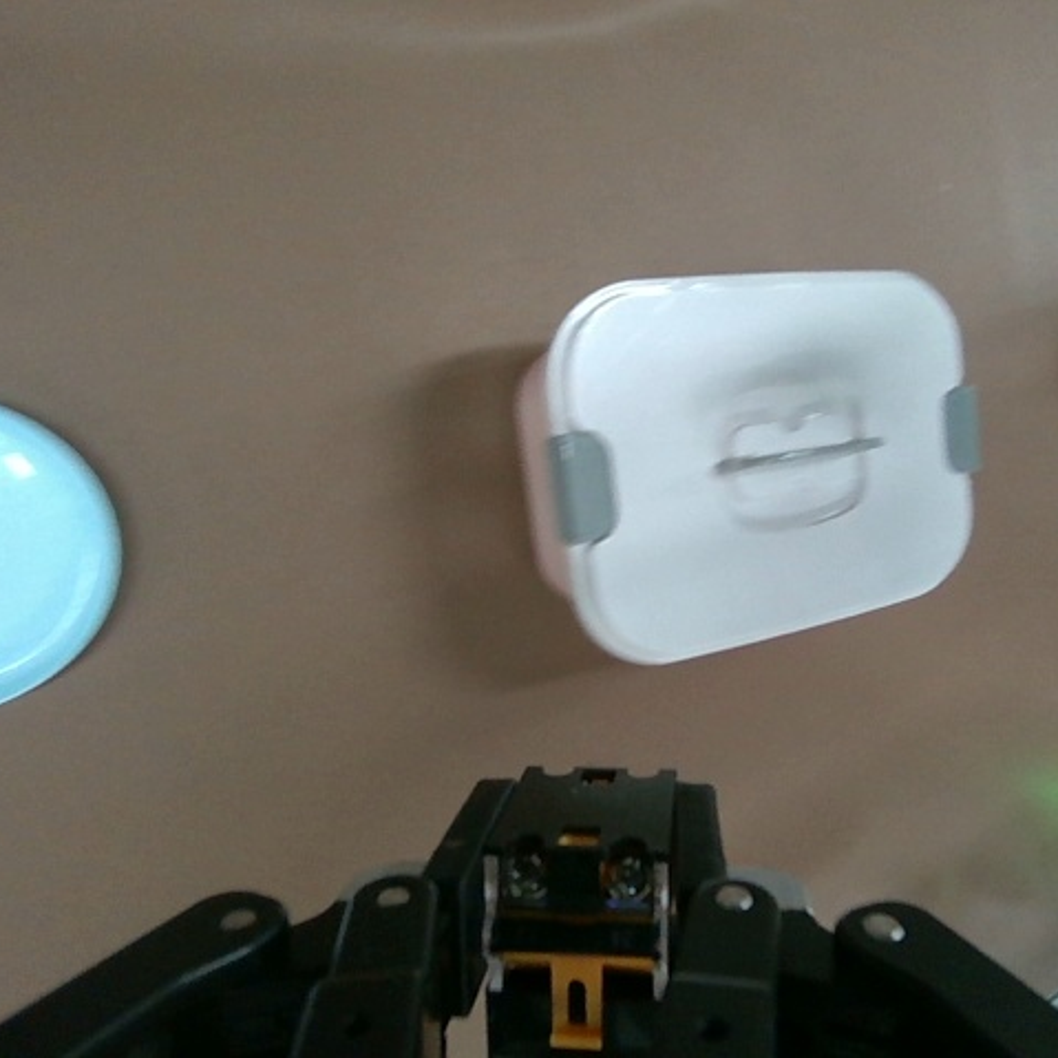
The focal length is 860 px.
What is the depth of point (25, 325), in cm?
50.6
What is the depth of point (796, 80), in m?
0.737
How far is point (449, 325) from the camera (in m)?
0.619
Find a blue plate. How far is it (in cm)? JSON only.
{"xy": [25, 537], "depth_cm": 50.8}
